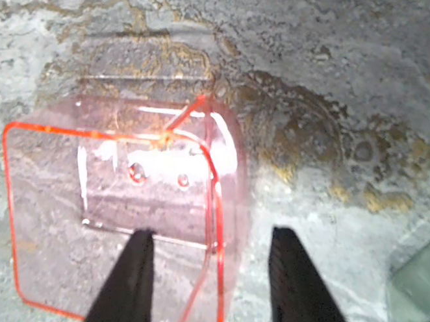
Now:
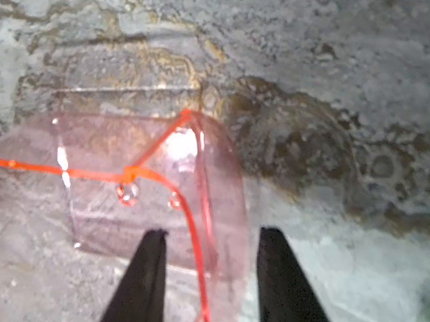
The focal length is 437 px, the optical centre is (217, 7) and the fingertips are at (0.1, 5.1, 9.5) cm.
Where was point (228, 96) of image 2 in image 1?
[237, 87]
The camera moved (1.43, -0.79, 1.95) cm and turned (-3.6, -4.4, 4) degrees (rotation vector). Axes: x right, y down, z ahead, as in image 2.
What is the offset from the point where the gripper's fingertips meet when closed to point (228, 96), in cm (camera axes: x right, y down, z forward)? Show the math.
In image 1: (237, 87)
Lens distortion: small
Corrected for the turn = (237, 87) rotated by (3.6, 4.4, -4) degrees = (275, 57)
Shift in x = 275 - 228 = 47 px
Pixels from centre = 275 - 217 = 58 px
Depth = (focal length × move right - pixels from centre × move ahead) / shift = (437 × 1.43 - 58 × 1.95) / 47 = (624.91 - 113.1) / 47 = 511.81 / 47 = 10.9 cm
Right of the camera = (x - centre x) × depth / focal length = (228 - 217) × 10.9 / 437 = 0.3 cm
Down from the camera = (y - centre y) × depth / focal length = (96 - 7) × 10.9 / 437 = 2.2 cm
From the fingertips = (right, down, depth) - fingertips = (0.3, 2.2, 10.9) - (0.1, 5.1, 9.5) = (0.2, -2.9, 1.4) cm
Would the fingertips close on that exact spot? no
